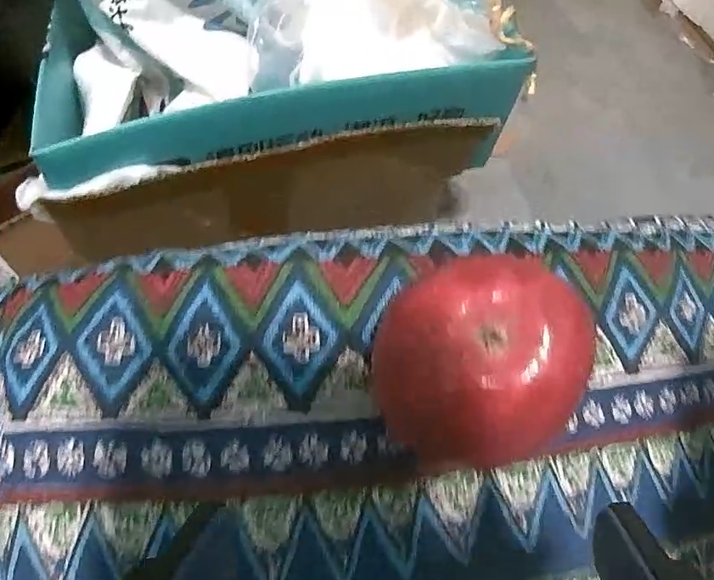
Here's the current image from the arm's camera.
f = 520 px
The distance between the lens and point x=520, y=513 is 0.178m.
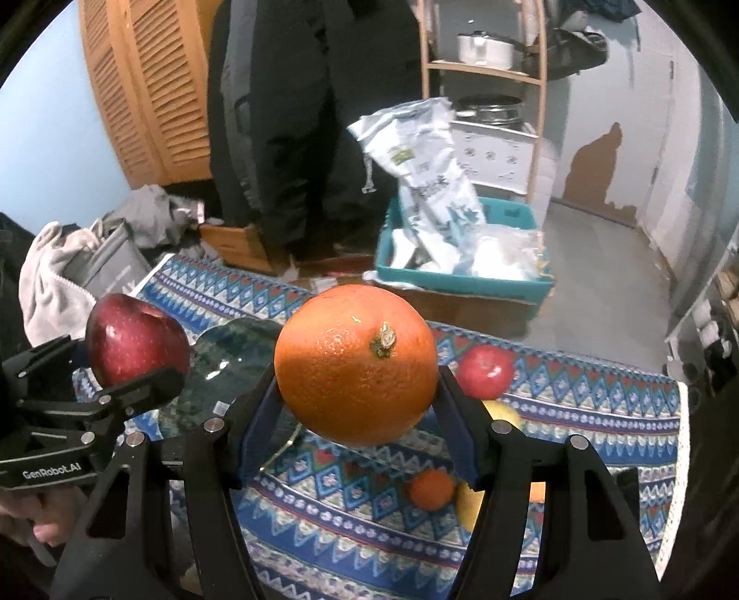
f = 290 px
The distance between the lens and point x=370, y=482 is 0.271m.
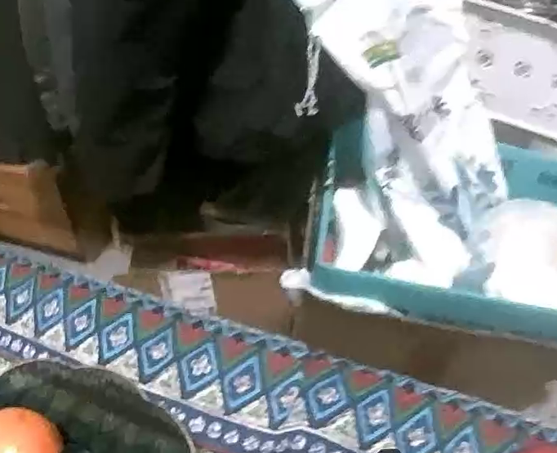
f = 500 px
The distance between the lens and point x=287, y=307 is 0.698m.
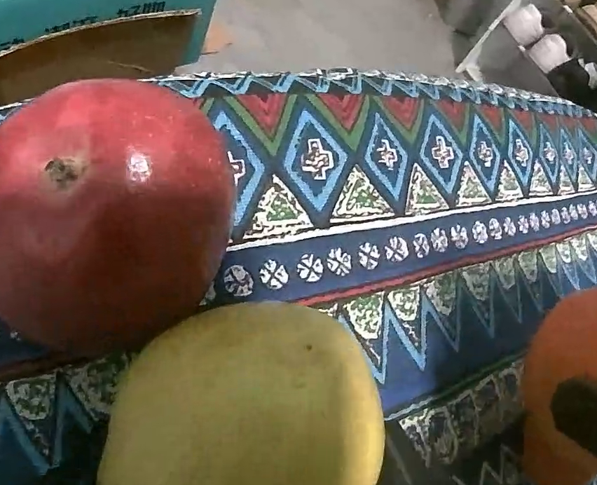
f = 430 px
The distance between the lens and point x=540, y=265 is 0.223m.
